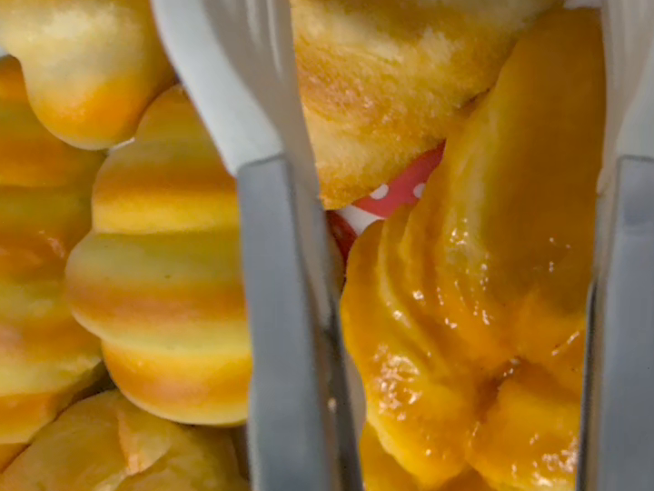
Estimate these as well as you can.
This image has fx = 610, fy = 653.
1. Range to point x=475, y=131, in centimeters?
12.7
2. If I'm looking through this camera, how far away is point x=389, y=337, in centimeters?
13.9
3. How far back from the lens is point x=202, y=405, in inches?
7.0
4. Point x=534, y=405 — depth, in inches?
5.1
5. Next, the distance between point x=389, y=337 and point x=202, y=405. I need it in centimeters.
6.3
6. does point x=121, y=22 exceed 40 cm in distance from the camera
no
